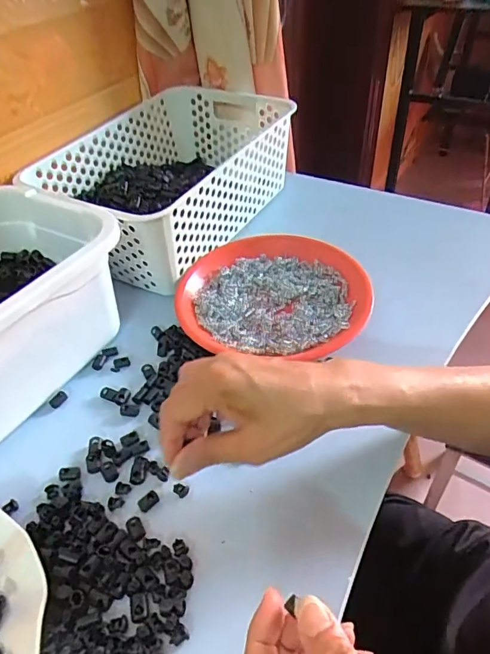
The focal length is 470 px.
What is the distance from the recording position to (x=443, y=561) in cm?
47.6

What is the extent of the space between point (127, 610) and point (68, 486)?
0.10 metres

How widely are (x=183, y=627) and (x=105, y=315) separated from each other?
0.912 ft

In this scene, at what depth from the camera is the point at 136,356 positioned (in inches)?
18.17

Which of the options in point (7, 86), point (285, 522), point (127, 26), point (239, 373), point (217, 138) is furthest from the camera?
point (217, 138)

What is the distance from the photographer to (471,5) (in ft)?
4.04

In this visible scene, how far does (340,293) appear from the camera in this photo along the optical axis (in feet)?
1.61

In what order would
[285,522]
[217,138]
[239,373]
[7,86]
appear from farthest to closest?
[217,138], [7,86], [285,522], [239,373]

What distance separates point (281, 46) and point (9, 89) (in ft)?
1.11

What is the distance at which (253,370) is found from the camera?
31.4 cm

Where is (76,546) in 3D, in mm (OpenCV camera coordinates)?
(-116, 151, 325)

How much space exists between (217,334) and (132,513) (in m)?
0.18

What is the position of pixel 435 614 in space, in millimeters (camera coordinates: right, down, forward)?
(180, 272, 448)

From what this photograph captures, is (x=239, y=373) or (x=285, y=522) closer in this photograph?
(x=239, y=373)

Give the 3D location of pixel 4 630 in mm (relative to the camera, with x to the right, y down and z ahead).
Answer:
(-142, 179, 279)

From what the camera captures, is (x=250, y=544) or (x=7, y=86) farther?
(x=7, y=86)

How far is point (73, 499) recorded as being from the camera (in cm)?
34.8

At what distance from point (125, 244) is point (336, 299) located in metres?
0.22

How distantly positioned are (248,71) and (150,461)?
0.53 metres

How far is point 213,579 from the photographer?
1.023 feet

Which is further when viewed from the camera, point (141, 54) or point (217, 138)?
point (217, 138)

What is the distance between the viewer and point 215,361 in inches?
12.44

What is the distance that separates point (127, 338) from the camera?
1.590 ft
